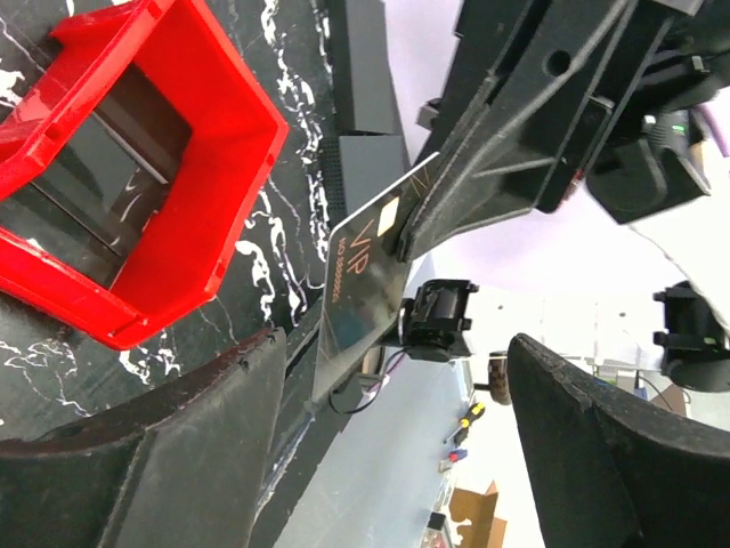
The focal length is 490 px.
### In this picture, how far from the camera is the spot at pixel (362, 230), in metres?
0.144 metres.

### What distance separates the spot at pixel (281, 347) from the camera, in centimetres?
14.6 centimetres.

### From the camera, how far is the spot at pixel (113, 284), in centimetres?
32.2 centimetres.

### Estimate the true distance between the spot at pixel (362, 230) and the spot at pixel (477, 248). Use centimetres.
72.5 centimetres.

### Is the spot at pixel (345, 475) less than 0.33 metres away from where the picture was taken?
Nope.

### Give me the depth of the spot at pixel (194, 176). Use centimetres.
35.5 centimetres.

